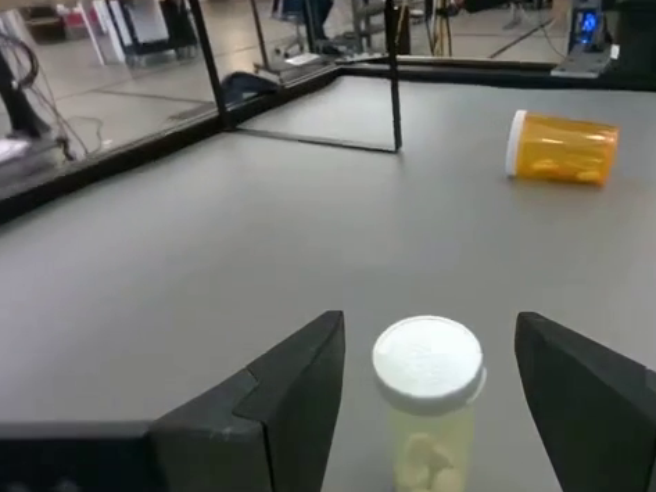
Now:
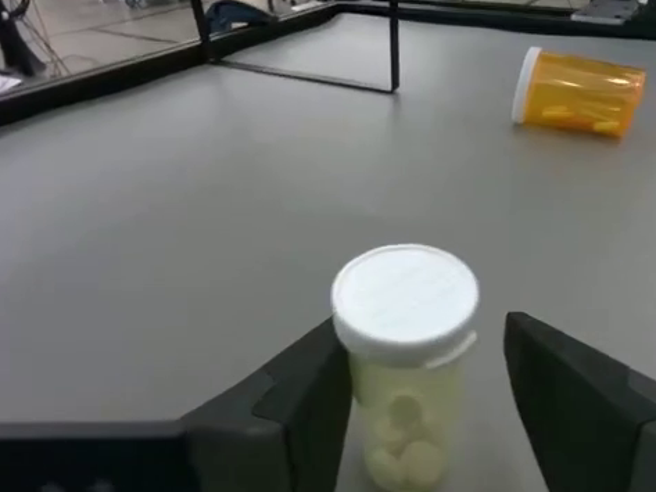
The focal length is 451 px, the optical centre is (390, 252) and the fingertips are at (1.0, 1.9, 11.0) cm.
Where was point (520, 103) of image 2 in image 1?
[512, 159]
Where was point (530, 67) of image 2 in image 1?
[518, 128]
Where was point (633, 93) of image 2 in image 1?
[609, 147]
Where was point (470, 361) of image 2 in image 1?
[485, 398]
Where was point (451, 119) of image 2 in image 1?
[451, 174]
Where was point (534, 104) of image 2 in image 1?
[524, 160]
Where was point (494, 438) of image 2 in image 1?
[511, 467]
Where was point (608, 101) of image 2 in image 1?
[588, 154]
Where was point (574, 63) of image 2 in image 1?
[556, 123]
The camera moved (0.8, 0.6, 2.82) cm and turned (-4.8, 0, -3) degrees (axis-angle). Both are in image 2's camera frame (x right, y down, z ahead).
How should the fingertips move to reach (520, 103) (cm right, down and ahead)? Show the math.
Match in image 1: (512, 159)
Lens distortion: small
Corrected for the turn = (512, 159) rotated by (4.8, 0, 3) degrees = (520, 126)
Disparity in y = 126 − 103 = 23 px
Pixels from centre = 126 − 252 = -126 px
Depth = (focal length × move down − pixels from centre × move ahead) ÷ disparity = (451 × 0.6 − (-126) × 2.82) ÷ 23 = (270.6 − (-355.32)) ÷ 23 = 625.92 ÷ 23 = 27.2 cm
Right of the camera = (x − centre x) × depth ÷ focal length = (520 − 390) × 27.2 ÷ 451 = 7.8 cm
Down from the camera = (y − centre y) × depth ÷ focal length = (103 − 252) × 27.2 ÷ 451 = -9.0 cm
From the fingertips = (right, down, depth) − fingertips = (7.8, -9.0, 27.2) − (1.0, 1.9, 11.0) = (6.8, -10.9, 16.2) cm
Between the fingers? no
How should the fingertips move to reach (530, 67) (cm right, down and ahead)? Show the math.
Match in image 1: (518, 128)
Lens distortion: small
Corrected for the turn = (518, 128) rotated by (4.8, 0, 3) degrees = (529, 93)
Disparity in y = 93 − 67 = 26 px
Pixels from centre = 93 − 252 = -159 px
Depth = (focal length × move down − pixels from centre × move ahead) ÷ disparity = (451 × 0.6 − (-159) × 2.82) ÷ 26 = (270.6 − (-448.38)) ÷ 26 = 718.98 ÷ 26 = 27.7 cm
Right of the camera = (x − centre x) × depth ÷ focal length = (530 − 390) × 27.7 ÷ 451 = 8.6 cm
Down from the camera = (y − centre y) × depth ÷ focal length = (67 − 252) × 27.7 ÷ 451 = -11.4 cm
From the fingertips = (right, down, depth) − fingertips = (8.6, -11.4, 27.7) − (1.0, 1.9, 11.0) = (7.6, -13.3, 16.7) cm
Between the fingers? no
